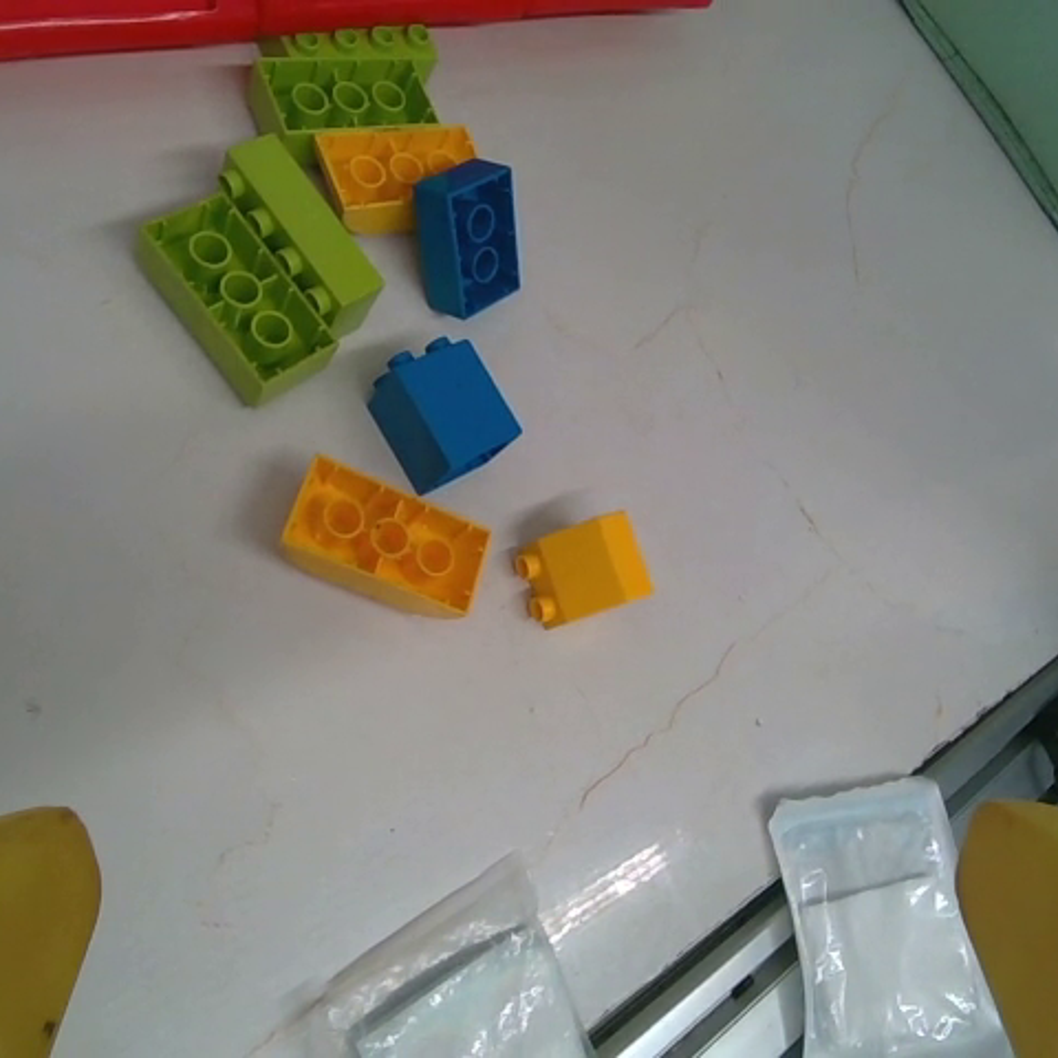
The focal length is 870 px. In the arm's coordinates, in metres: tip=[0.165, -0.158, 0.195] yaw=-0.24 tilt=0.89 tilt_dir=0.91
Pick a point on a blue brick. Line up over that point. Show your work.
Blue brick: pixel (444, 417)
Where the gripper would land: (239, 841)
Offset right in the image ≈ 0.047 m
Offset up in the image ≈ 0.131 m
Image right, in the arm's axes = (cos(yaw), sin(yaw)) = (cos(-0.24), sin(-0.24)) = (0.971, -0.238)
Image up, in the arm's axes = (-sin(yaw), cos(yaw)) = (0.238, 0.971)
Move = offset right × image right + offset up × image up = 0.047 × (0.971, -0.238) + 0.131 × (0.238, 0.971) = (0.077, 0.116) m
Target = tip + move = (0.165, -0.158) + (0.077, 0.116) = (0.242, -0.042) m
Distance to move = √(0.077² + 0.116²) = 0.139 m
Lined up before moving (within 0.02 m)? 0.139 ≥ 0.02, so no
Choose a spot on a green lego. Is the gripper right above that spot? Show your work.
Green lego: pixel (300, 98)
Where the gripper would land: (239, 841)
Offset right in the image ≈ -0.007 m (measured in the arm's xy plane; from this camera angle, the point appears right of the landing spot)
Offset up in the image ≈ 0.253 m
Image right, in the arm's axes = (cos(yaw), sin(yaw)) = (cos(-0.24), sin(-0.24)) = (0.971, -0.238)
Image up, in the arm's axes = (-sin(yaw), cos(yaw)) = (0.238, 0.971)
Move = offset right × image right + offset up × image up = -0.007 × (0.971, -0.238) + 0.253 × (0.238, 0.971) = (0.053, 0.247) m
Target = tip + move = (0.165, -0.158) + (0.053, 0.247) = (0.218, 0.089) m
Distance to move = √(0.053² + 0.247²) = 0.253 m
Lined up (within 0.02 m)? 0.253 ≥ 0.02, so no
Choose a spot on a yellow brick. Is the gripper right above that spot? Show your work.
Yellow brick: pixel (360, 534)
Where the gripper would land: (239, 841)
Offset right in the image ≈ 0.025 m
Offset up in the image ≈ 0.092 m
Image right, in the arm's axes = (cos(yaw), sin(yaw)) = (cos(-0.24), sin(-0.24)) = (0.971, -0.238)
Image up, in the arm's axes = (-sin(yaw), cos(yaw)) = (0.238, 0.971)
Move = offset right × image right + offset up × image up = 0.025 × (0.971, -0.238) + 0.092 × (0.238, 0.971) = (0.046, 0.083) m
Target = tip + move = (0.165, -0.158) + (0.046, 0.083) = (0.211, -0.075) m
Distance to move = √(0.046² + 0.083²) = 0.095 m
Lined up (within 0.02 m)? 0.095 ≥ 0.02, so no
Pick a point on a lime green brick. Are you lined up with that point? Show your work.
Lime green brick: pixel (276, 197)
Where the gripper would land: (239, 841)
Offset right in the image ≈ -0.013 m (measured in the arm's xy plane; from this camera angle, the point appears right of the landing spot)
Offset up in the image ≈ 0.197 m
Image right, in the arm's axes = (cos(yaw), sin(yaw)) = (cos(-0.24), sin(-0.24)) = (0.971, -0.238)
Image up, in the arm's axes = (-sin(yaw), cos(yaw)) = (0.238, 0.971)
Move = offset right × image right + offset up × image up = -0.013 × (0.971, -0.238) + 0.197 × (0.238, 0.971) = (0.034, 0.194) m
Target = tip + move = (0.165, -0.158) + (0.034, 0.194) = (0.199, 0.036) m
Distance to move = √(0.034² + 0.194²) = 0.197 m
Lined up (within 0.02 m)? 0.197 ≥ 0.02, so no
